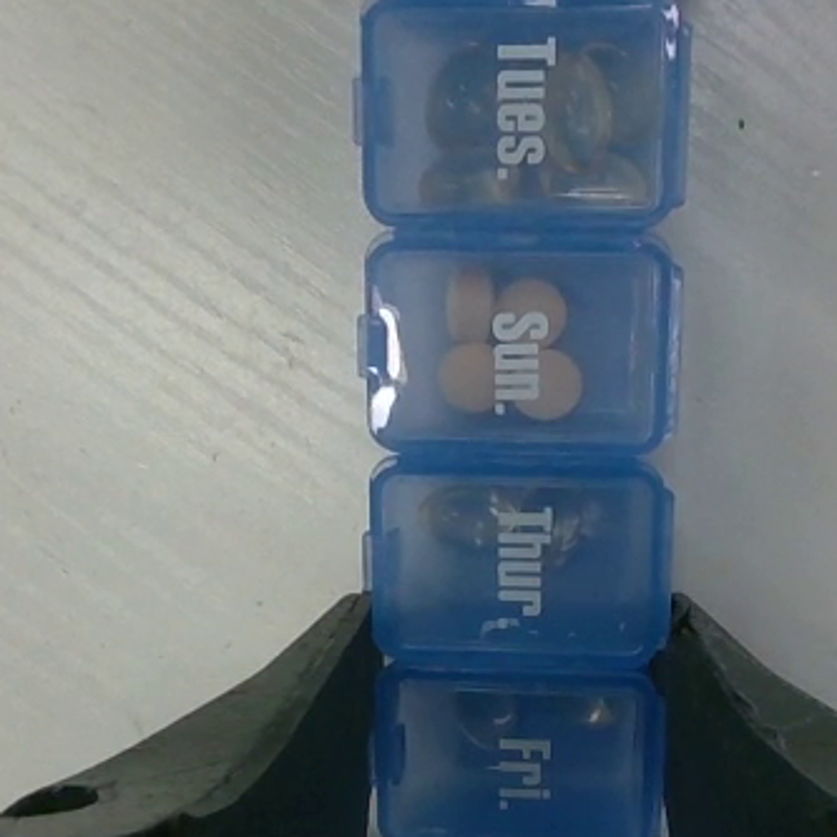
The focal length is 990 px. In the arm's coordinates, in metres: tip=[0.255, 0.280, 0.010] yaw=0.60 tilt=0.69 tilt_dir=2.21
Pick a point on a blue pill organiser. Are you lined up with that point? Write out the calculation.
Blue pill organiser: at (516, 109)
Going straight down, the gripper lands at: (518, 611)
Gap right in the picture ~ 0.000 m
Gap up in the picture ~ 0.069 m
Picture right, in the arm's axes = (cos(yaw), sin(yaw)) = (cos(0.60), sin(0.60)) = (0.825, 0.565)
Picture up, in the arm's axes = (-sin(yaw), cos(yaw)) = (-0.565, 0.825)
Move = gap right * picture right + gap up * picture up = 0.000 * (0.825, 0.565) + 0.069 * (-0.565, 0.825) = (-0.039, 0.057) m
Goal = tip + move = (0.255, 0.280) + (-0.039, 0.057) = (0.216, 0.337) m
Length of the move = sqrt((-0.039)**2 + 0.057**2) = 0.069 m
Lined up (within 0.02 m)? 0.069 >= 0.02, so no
